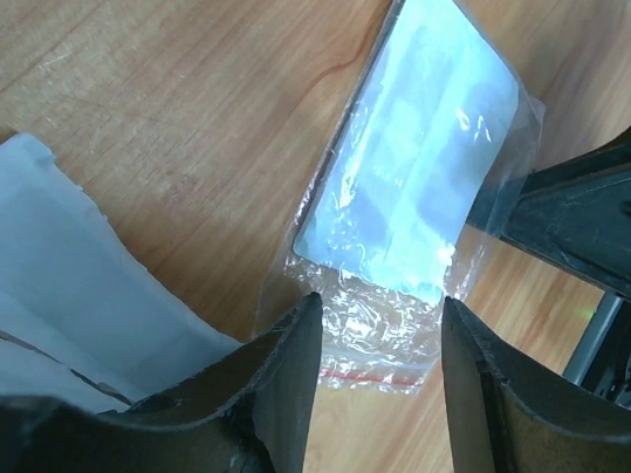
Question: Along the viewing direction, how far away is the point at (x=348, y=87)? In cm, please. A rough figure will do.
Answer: Roughly 14 cm from the viewpoint.

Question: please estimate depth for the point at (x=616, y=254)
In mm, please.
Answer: About 146 mm.

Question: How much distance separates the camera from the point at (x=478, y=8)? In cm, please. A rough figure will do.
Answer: It's roughly 17 cm from the lens.

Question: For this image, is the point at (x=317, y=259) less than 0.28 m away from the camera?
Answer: Yep.

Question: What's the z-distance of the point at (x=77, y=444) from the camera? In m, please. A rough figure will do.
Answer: Roughly 0.04 m from the viewpoint.

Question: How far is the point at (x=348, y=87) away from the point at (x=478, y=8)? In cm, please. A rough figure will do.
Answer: My estimate is 6 cm.

